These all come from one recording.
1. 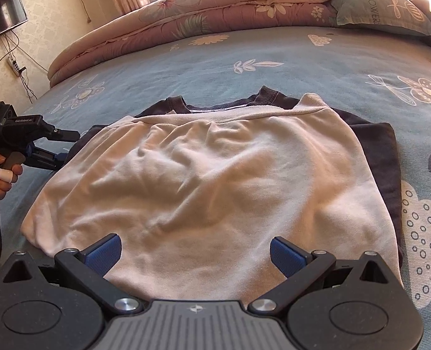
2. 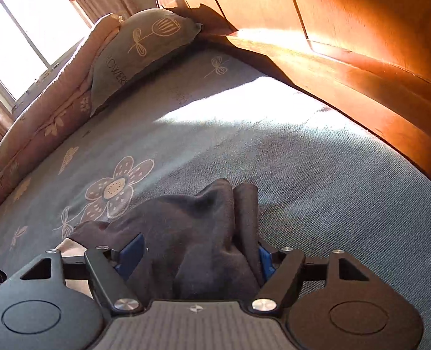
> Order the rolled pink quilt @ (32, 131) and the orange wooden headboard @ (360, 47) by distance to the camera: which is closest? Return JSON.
{"estimate": "orange wooden headboard"}
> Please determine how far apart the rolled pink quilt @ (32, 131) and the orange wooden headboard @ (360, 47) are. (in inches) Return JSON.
{"estimate_in": 42.7}
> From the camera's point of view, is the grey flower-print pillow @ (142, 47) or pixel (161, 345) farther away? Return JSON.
{"estimate": "grey flower-print pillow @ (142, 47)"}
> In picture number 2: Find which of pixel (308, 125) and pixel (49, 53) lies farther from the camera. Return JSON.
{"estimate": "pixel (49, 53)"}
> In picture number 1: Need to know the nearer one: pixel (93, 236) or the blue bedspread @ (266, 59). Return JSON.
{"estimate": "pixel (93, 236)"}
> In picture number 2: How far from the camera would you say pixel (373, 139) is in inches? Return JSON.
{"estimate_in": 7.1}
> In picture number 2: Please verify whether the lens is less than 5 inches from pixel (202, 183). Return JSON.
{"estimate": false}
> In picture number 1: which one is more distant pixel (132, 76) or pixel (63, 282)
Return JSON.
{"estimate": "pixel (132, 76)"}
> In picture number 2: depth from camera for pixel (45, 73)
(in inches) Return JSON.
{"estimate_in": 72.1}
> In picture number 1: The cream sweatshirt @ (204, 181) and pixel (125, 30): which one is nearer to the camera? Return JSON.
{"estimate": "cream sweatshirt @ (204, 181)"}
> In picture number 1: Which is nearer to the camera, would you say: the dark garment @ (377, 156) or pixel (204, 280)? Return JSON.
{"estimate": "pixel (204, 280)"}
